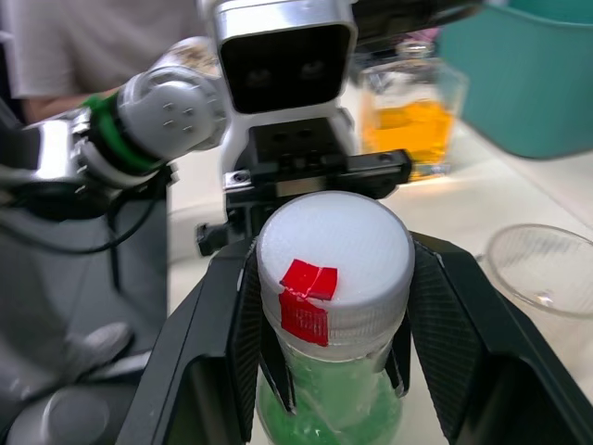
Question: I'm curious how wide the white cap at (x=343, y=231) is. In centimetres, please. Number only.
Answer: 3.2

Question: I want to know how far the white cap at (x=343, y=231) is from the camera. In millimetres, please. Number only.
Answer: 84

